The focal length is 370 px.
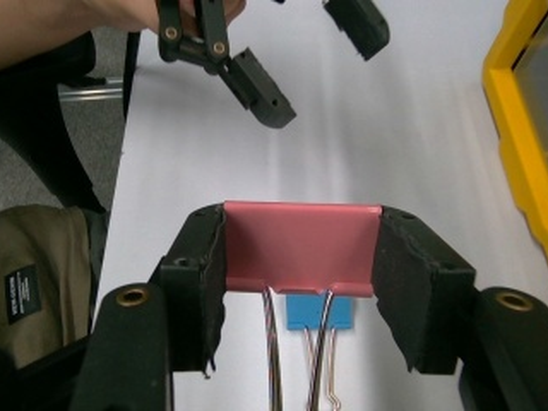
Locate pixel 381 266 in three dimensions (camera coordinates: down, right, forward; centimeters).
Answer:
(1.6, 2.7, 9.6)

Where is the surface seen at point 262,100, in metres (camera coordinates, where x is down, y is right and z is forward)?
(-0.050, -0.006, 0.178)

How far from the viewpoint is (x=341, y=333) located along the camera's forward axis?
0.243 meters

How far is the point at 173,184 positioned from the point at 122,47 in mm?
1205

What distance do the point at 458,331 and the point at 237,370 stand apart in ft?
0.628

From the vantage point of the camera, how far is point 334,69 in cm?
34.4

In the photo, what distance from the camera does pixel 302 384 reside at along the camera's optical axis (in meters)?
0.230

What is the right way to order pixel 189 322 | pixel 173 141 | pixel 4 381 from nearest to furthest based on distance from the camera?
pixel 4 381 → pixel 189 322 → pixel 173 141

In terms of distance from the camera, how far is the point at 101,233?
1.311ft

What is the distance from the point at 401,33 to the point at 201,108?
205 millimetres

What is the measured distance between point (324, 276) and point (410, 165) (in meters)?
0.215

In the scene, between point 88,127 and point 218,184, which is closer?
point 218,184

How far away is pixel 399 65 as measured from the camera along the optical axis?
0.341 m

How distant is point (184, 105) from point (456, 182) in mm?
237

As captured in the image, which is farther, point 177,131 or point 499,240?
point 177,131

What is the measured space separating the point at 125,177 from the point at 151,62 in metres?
0.131

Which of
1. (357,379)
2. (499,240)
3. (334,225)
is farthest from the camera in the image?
(499,240)

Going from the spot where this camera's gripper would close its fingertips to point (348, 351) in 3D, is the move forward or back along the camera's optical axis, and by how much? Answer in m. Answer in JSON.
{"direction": "forward", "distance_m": 0.125}

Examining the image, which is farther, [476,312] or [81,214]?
[81,214]

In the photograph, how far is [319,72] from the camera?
34.3cm

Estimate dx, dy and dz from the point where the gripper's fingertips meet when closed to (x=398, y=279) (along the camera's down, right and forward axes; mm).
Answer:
(8, 23, -27)

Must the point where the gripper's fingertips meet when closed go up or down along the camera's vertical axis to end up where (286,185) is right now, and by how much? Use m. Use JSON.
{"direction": "up", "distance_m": 0.024}

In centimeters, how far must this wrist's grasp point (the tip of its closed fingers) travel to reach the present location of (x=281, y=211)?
1.5

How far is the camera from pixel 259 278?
110mm

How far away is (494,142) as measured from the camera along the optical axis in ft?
0.981

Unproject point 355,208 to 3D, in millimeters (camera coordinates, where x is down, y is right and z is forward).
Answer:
(1, 21, 99)

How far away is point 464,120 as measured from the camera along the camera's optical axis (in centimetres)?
31.0
